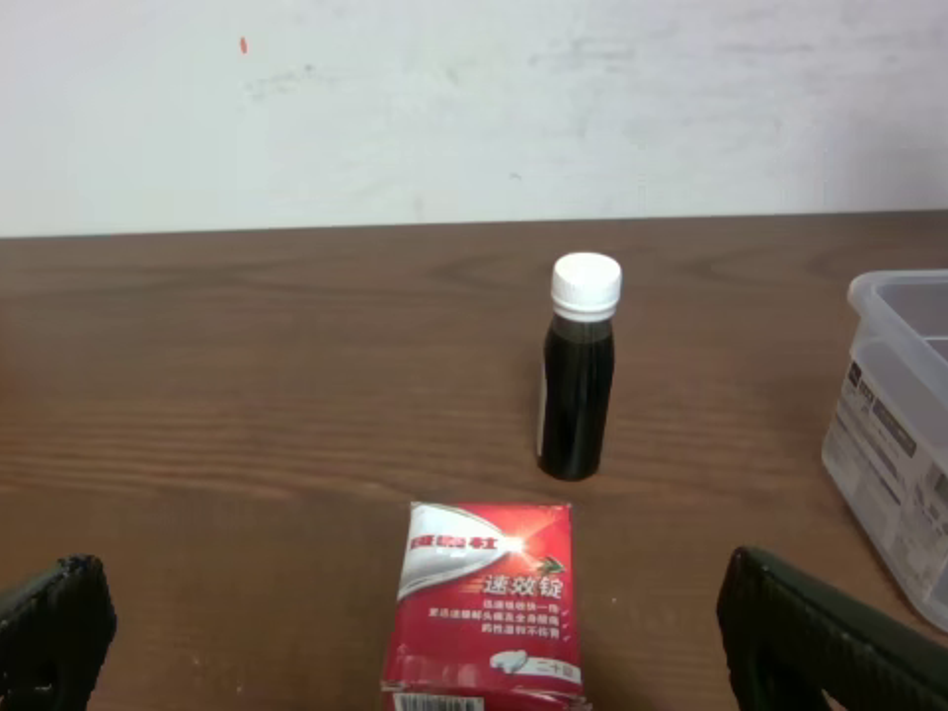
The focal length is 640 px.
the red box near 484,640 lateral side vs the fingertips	right
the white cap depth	10.8 inches
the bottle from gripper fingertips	8.4 inches
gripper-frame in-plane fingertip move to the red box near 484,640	right 1.1 inches, down 3.7 inches
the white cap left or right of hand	right
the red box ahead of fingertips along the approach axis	2.7 inches
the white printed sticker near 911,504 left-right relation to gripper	right
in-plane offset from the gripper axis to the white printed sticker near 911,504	right 7.7 inches, down 3.3 inches
